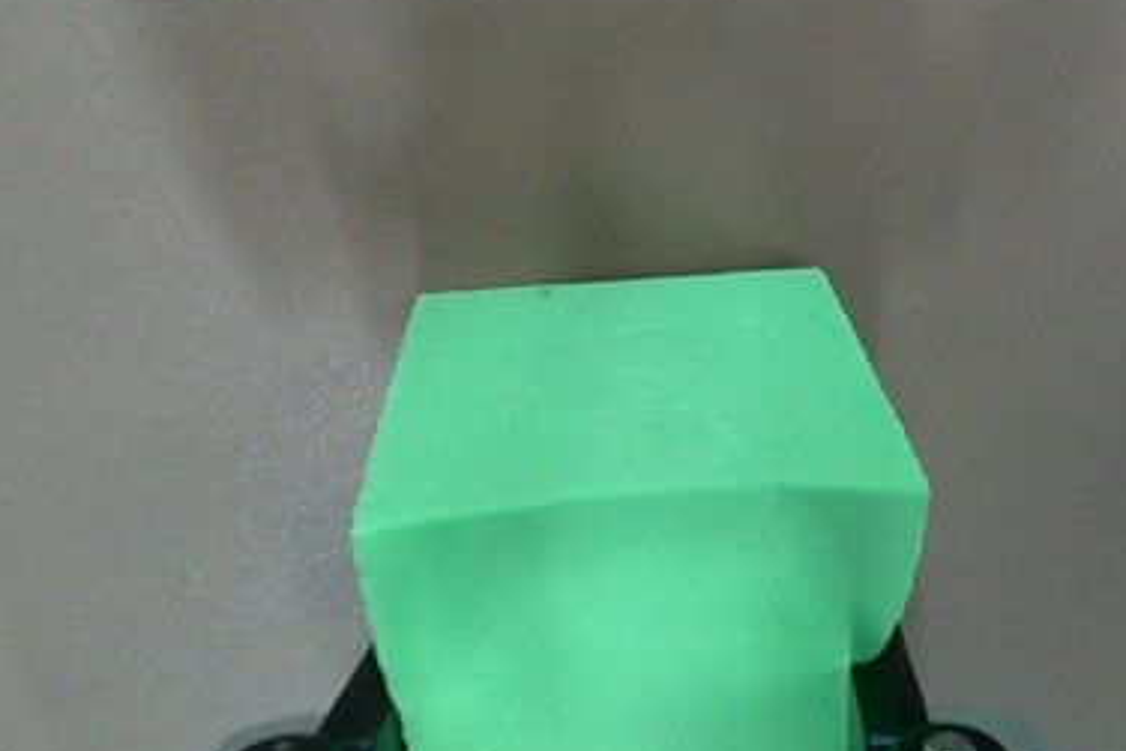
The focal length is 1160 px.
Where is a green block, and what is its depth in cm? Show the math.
Location: (642, 510)
Edges: (368, 621), (909, 583)
Size in the image = √((909 − 368)² + (621 − 583)²) = 542 px
Real size ≈ 5.7 cm
Distance = focal length × real size / size in the image = 1160 × 5.7 / 542 = 12.2 cm
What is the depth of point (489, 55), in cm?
15.9
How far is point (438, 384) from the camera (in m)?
0.14
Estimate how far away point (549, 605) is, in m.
0.12
